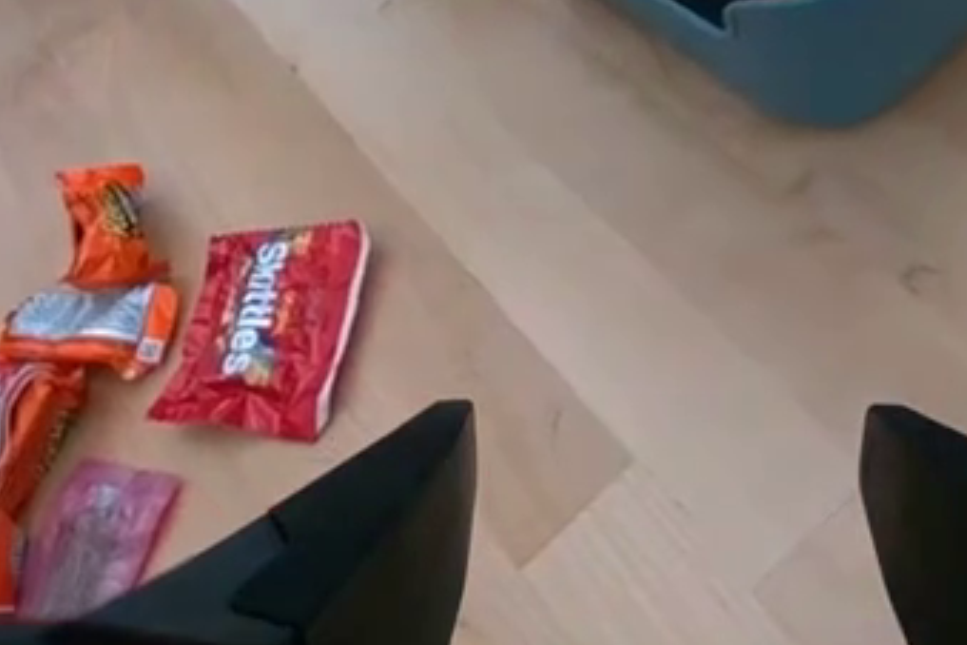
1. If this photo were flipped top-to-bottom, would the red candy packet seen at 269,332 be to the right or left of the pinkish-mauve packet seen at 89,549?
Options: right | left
right
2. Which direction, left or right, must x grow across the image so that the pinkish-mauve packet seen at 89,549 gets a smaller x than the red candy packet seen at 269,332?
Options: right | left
right
